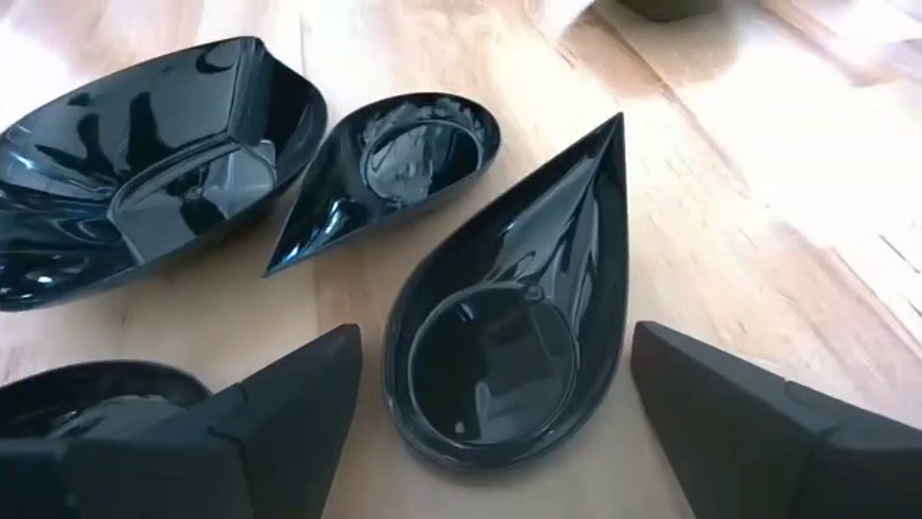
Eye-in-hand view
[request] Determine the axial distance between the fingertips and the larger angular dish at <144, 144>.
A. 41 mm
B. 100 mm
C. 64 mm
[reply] A.
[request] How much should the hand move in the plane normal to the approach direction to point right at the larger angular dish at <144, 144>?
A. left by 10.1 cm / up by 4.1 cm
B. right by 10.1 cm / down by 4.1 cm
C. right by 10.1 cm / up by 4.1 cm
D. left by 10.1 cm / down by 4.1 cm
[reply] A.
